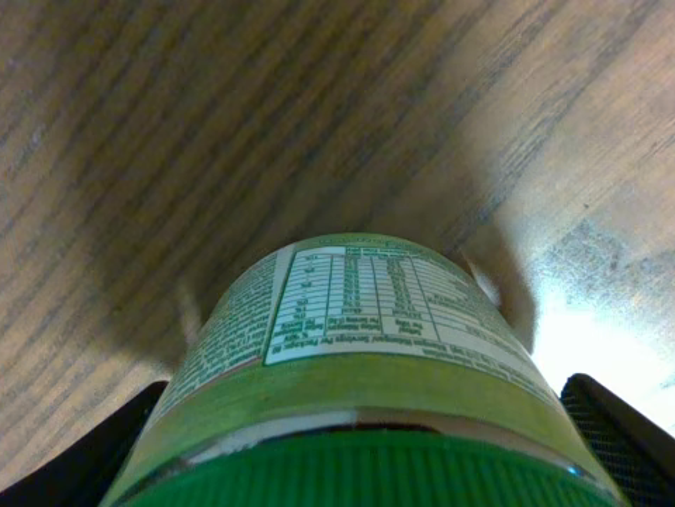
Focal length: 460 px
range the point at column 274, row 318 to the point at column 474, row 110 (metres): 0.06
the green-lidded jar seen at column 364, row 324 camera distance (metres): 0.07
